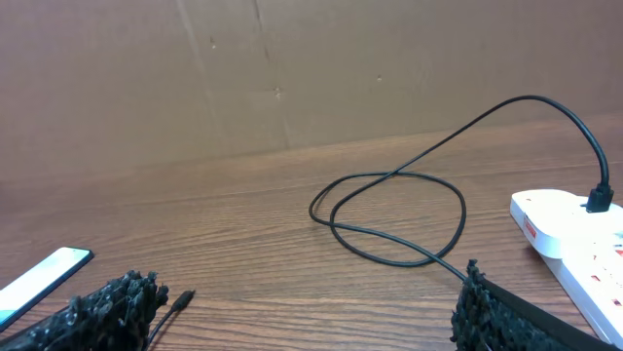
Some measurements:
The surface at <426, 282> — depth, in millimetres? 302
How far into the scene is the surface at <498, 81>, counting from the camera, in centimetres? 53.6
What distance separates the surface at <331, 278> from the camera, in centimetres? 32.9
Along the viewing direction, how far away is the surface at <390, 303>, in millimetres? 289
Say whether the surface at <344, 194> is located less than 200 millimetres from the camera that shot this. No
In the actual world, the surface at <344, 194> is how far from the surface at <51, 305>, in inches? 15.5
